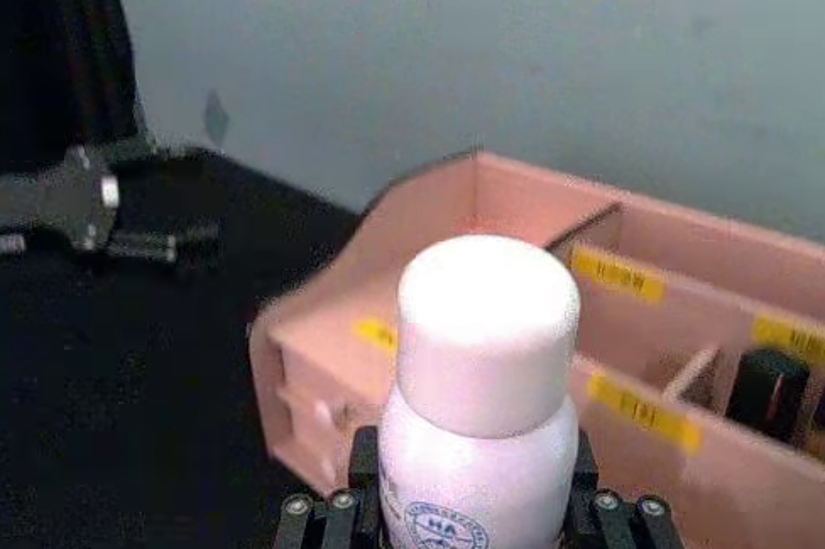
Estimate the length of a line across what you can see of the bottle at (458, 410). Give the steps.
Actual span ~ 3.8 cm
Edges: (384, 410), (575, 412)
Span in the image = sqrt((575 - 384)**2 + (412 - 410)**2) = 191 px
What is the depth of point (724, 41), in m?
0.390
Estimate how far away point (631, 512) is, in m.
0.138
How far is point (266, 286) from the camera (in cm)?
56.1
